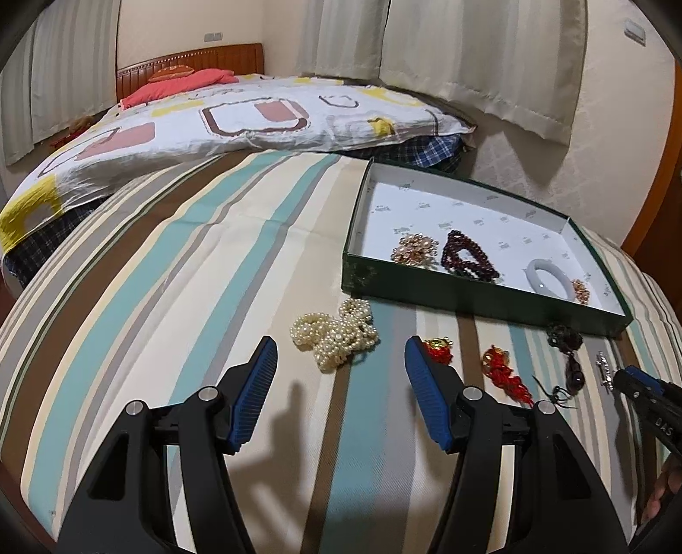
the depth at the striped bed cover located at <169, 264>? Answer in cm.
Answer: 20.1 cm
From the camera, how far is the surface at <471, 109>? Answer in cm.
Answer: 80.5 cm
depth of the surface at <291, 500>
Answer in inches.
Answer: 3.8 in
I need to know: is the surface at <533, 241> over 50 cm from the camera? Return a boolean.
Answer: False
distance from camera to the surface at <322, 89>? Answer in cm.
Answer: 82.8 cm
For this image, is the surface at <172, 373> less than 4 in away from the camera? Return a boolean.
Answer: False
